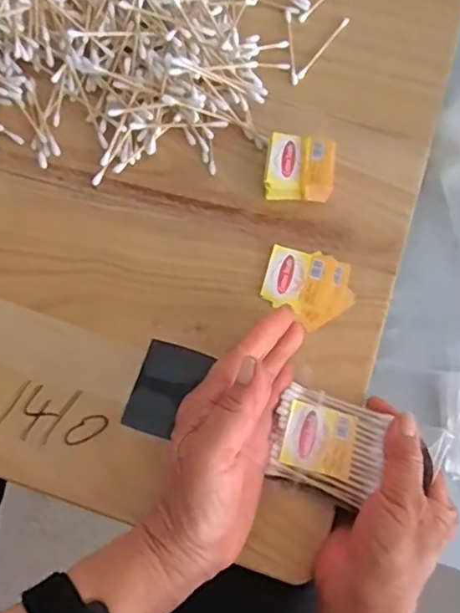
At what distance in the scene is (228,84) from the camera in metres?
0.423

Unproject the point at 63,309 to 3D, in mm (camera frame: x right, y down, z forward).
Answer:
(-114, 2, 395)

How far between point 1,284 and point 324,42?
0.311 meters

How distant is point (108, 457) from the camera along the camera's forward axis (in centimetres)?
36.5

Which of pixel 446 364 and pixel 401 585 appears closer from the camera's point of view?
pixel 401 585

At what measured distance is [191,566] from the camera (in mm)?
291

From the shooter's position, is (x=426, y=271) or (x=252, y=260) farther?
(x=426, y=271)

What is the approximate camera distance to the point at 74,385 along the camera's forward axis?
381 mm

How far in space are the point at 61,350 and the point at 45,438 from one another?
0.057 metres

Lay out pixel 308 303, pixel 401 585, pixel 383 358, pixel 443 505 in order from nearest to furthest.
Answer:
pixel 401 585
pixel 443 505
pixel 308 303
pixel 383 358

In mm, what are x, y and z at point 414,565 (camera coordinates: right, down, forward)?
(98, 137, 306)

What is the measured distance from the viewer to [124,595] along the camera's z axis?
0.273 m

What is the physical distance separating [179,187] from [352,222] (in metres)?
0.128

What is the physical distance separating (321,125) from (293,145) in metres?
0.051

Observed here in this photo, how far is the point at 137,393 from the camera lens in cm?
37.8

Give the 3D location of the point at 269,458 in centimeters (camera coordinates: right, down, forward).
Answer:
(2.4, 9.3, 35.2)

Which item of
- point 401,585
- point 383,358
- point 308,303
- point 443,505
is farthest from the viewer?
point 383,358

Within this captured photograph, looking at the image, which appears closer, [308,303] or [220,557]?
[220,557]

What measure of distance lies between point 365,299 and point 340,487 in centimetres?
12.5

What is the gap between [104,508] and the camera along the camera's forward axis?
0.358m

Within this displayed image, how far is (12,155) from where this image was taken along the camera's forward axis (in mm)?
427

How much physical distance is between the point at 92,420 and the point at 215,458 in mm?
120

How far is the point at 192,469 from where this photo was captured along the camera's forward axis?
284 mm
